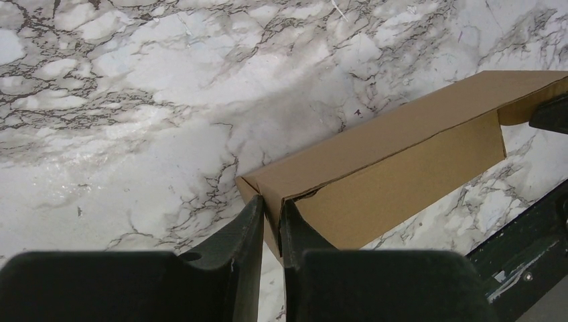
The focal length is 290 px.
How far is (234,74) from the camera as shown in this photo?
0.232 metres

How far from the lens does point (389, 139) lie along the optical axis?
15.4cm

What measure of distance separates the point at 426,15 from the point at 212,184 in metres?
0.260

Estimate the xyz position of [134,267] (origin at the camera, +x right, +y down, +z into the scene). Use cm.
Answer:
(-1.7, 1.2, 3.3)

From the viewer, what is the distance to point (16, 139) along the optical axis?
19.2cm

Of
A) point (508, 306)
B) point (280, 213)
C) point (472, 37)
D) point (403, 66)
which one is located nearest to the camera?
point (280, 213)

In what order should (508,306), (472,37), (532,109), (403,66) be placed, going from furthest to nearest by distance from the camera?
(508,306), (472,37), (403,66), (532,109)

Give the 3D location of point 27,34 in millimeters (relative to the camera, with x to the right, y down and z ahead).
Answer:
(-170, -85, 188)

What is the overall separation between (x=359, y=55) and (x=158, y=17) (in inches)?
6.68

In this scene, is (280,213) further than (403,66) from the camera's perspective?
No

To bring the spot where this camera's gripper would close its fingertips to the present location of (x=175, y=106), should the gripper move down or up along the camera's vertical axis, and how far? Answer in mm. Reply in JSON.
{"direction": "up", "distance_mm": 63}

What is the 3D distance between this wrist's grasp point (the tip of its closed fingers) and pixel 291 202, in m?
0.024

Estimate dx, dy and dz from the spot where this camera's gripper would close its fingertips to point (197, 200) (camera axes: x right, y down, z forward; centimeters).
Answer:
(-6.5, 1.1, 8.5)

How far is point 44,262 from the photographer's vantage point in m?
0.033

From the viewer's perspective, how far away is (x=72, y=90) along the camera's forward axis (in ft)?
0.654

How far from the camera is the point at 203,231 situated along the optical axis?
0.238 metres

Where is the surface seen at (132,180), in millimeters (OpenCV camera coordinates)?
(-116, 12, 217)

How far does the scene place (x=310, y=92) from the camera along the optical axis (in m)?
0.254

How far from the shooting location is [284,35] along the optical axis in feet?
0.792

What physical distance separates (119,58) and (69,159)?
0.262 feet

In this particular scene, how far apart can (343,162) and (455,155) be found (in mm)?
97

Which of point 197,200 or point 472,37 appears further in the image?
point 472,37

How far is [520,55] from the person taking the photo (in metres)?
0.329

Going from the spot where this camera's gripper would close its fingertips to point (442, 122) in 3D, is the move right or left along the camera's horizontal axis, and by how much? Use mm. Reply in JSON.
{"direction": "right", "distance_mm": 92}

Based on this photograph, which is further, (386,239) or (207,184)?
(386,239)

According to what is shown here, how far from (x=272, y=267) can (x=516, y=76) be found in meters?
0.229

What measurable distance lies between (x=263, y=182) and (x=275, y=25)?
156 millimetres
